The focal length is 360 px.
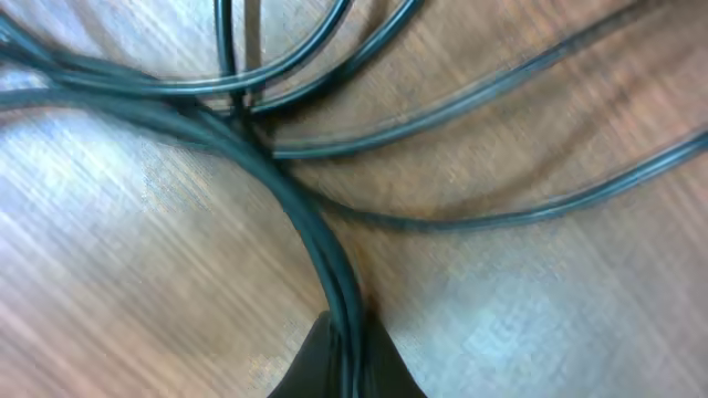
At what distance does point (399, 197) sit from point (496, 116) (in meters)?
0.030

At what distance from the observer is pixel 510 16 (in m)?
0.082

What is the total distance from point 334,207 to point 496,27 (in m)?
0.057

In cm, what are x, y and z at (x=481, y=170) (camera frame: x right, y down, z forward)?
(3.2, -0.7, 8.9)

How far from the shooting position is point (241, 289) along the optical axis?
9.7cm

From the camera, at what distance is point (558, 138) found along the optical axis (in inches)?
3.41

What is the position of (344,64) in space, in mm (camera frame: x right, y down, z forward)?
(-1, -31, 84)

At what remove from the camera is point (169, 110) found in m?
0.086

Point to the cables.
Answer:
(321, 243)

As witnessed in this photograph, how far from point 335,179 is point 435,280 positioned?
3.7 centimetres

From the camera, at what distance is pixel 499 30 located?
82mm

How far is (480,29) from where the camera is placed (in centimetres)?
8.2

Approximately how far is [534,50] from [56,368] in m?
0.155

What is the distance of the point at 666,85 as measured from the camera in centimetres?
8.3

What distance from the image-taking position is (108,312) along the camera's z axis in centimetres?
9.9
